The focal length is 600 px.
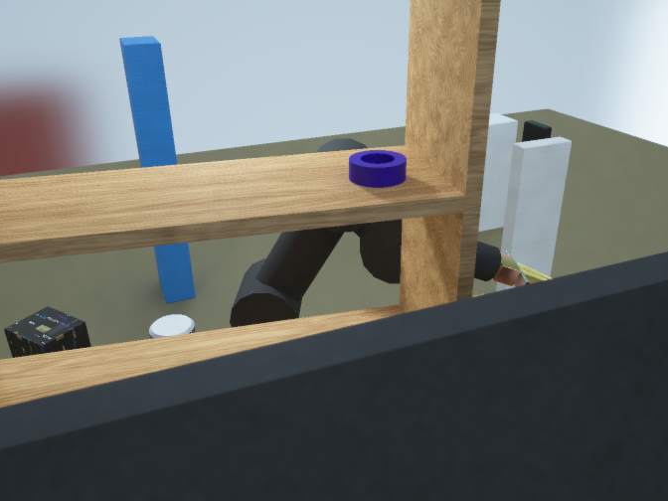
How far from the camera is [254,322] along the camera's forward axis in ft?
2.81

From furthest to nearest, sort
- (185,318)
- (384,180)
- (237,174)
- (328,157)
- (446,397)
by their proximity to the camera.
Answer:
(185,318) > (328,157) > (237,174) > (384,180) > (446,397)

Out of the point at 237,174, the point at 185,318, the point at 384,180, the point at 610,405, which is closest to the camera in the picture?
the point at 610,405

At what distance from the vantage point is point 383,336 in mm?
221

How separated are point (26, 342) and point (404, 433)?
25.18 inches

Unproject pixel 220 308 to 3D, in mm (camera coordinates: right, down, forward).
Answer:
(-550, 281, 2919)

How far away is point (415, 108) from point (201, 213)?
25.5 cm

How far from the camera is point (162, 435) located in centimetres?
19.2

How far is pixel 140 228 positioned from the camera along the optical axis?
0.47 metres

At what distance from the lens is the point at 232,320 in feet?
2.81

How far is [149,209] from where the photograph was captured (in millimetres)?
508

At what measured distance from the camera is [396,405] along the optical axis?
22.5 centimetres

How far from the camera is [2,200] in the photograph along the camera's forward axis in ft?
1.75

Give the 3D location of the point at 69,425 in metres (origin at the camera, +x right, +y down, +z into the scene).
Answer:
(-0.080, 0.053, 0.181)

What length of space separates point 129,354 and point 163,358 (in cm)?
4.0

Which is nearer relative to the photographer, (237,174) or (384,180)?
(384,180)

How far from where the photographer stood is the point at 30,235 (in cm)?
46.5

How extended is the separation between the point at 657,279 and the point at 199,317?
272.5cm

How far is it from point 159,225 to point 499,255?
0.50m

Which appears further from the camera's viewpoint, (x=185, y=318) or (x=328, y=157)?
(x=185, y=318)

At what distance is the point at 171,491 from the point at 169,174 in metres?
0.43

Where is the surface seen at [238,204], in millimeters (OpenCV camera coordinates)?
(-82, -39, 515)

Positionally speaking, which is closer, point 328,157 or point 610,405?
point 610,405
